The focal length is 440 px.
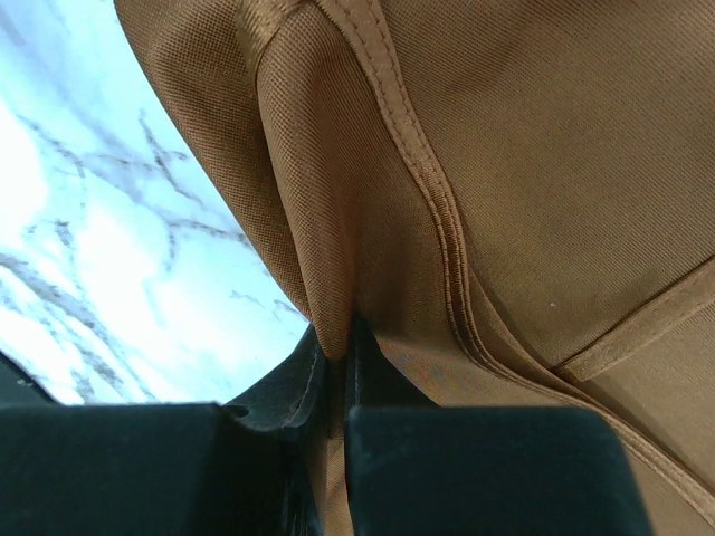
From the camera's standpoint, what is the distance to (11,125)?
0.532 feet

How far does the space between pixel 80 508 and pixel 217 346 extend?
0.162m

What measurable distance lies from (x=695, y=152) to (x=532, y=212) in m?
0.035

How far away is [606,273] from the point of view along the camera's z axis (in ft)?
0.367

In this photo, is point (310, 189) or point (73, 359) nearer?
point (310, 189)

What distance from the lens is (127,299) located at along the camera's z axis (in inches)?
7.48

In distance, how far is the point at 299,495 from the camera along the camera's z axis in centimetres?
6.1

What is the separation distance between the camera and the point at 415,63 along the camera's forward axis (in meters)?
0.097

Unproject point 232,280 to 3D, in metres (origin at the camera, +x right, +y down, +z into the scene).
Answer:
(-0.048, 0.004, 0.164)

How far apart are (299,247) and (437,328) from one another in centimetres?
5.2

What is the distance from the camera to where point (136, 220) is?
16.5 centimetres

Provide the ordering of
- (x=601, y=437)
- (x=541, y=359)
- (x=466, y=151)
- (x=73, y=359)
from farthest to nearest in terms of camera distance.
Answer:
(x=73, y=359) → (x=541, y=359) → (x=466, y=151) → (x=601, y=437)

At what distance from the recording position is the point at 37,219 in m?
0.184

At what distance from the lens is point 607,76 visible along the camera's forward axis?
91 mm

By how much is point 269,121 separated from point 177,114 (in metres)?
0.023

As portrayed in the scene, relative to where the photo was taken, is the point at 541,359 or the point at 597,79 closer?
the point at 597,79

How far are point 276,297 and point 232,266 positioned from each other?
0.064 feet

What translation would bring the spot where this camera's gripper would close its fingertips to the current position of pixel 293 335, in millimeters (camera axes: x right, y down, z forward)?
(-20, 5, 19)

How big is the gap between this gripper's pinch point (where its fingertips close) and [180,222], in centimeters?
7.0

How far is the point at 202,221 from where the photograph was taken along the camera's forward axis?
0.155 metres

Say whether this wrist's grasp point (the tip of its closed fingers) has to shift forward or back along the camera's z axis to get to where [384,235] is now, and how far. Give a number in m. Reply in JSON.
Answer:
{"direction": "back", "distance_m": 0.031}

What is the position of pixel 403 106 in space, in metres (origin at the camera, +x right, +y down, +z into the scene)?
(0.010, -0.038, 0.102)

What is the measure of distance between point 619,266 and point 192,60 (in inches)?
4.38

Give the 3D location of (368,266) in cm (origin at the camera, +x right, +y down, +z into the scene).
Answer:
(0.2, -0.1, 12.1)

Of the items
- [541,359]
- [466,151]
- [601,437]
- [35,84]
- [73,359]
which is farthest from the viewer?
[73,359]

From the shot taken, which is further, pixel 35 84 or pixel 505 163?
pixel 35 84

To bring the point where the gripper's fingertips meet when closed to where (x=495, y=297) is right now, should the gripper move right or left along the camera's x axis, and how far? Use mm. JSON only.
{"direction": "right", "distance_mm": 44}
